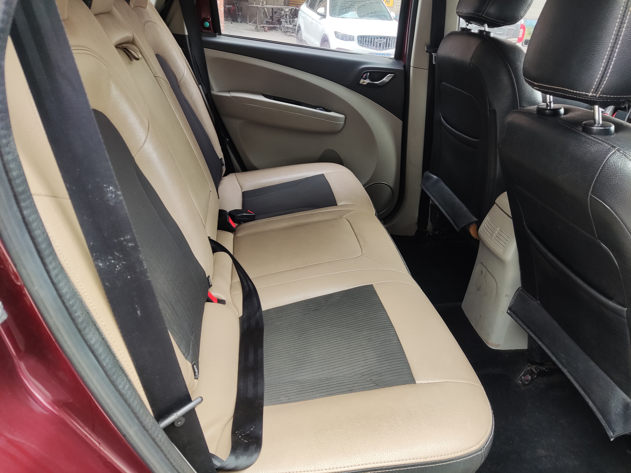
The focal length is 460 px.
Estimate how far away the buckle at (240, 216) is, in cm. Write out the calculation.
Opposite edges: (228, 216), (255, 215)
Actual span ~ 8.1 cm
Span in the image = sqrt((255 - 228)**2 + (216 - 215)**2) = 27 px
Distance from the camera = focal length * actual span / span in the image = 460 * 8.1 / 27 = 138.0 cm
